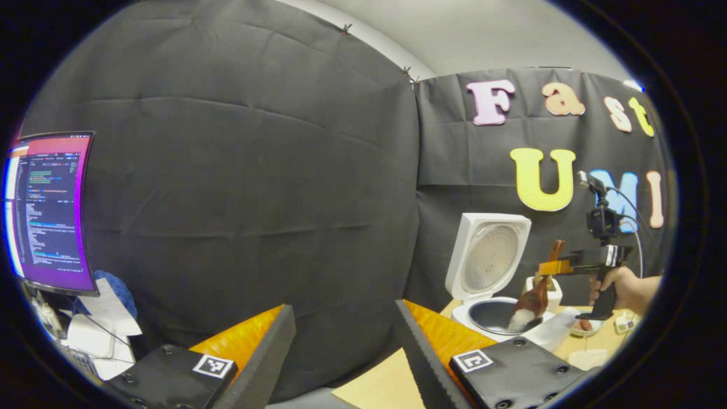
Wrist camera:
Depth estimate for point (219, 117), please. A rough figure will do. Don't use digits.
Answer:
fifty centimetres
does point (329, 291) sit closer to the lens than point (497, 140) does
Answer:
yes
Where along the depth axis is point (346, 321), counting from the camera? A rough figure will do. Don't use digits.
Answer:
ninety centimetres
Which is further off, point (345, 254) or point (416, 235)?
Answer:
point (416, 235)
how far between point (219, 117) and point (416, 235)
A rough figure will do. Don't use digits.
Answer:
one hundred fifteen centimetres
